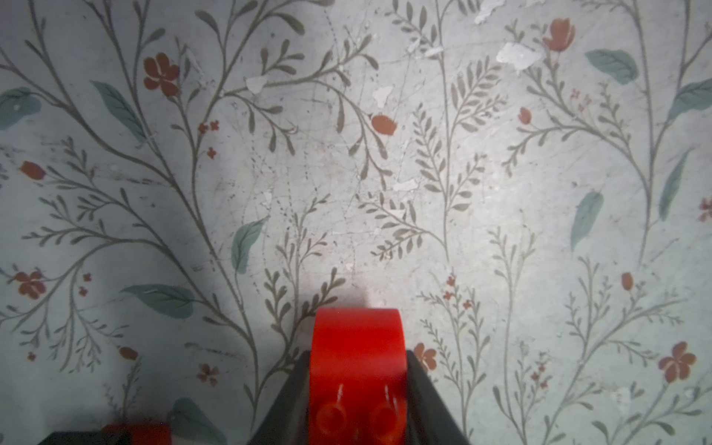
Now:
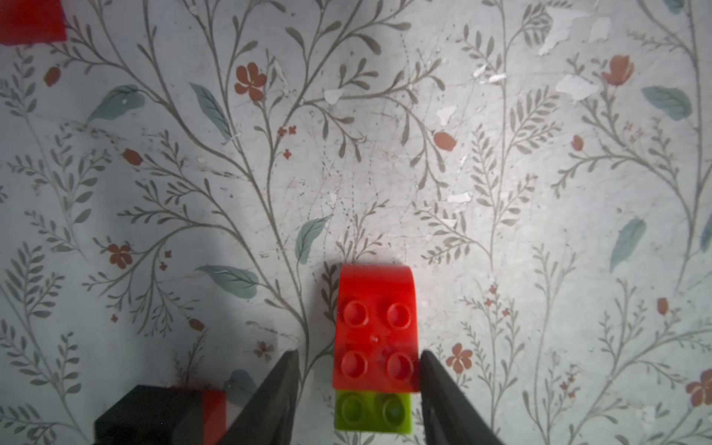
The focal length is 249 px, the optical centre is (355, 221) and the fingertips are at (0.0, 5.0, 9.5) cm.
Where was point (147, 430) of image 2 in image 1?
out of view
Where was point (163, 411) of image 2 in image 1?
out of view
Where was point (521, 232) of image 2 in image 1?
[475, 216]
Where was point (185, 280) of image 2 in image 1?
[110, 304]
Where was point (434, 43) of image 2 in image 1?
[362, 18]
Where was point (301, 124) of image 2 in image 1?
[223, 118]
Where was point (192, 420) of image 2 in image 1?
out of view
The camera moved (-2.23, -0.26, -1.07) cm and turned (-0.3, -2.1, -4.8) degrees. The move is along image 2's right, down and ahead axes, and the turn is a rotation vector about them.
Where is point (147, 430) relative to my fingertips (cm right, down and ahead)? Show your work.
Match in image 1: out of view, so can't triangulate
Depth by eye ≈ 9.5 cm
Right of the camera ≈ -8.0 cm
Down from the camera ≈ 7.5 cm
Offset = (right, down, depth) − fingertips = (-8.0, 7.5, 9.5) − (0.0, 5.0, 9.5) = (-8.0, 2.5, 0.0) cm
Between the fingers? no
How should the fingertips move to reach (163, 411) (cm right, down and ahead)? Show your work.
Match in image 1: out of view, so can't triangulate
Depth by eye ≈ 10.1 cm
Right of the camera ≈ -7.8 cm
Down from the camera ≈ 7.2 cm
Offset = (right, down, depth) − fingertips = (-7.8, 7.2, 10.1) − (0.0, 5.0, 9.5) = (-7.8, 2.2, 0.6) cm
Between the fingers? no
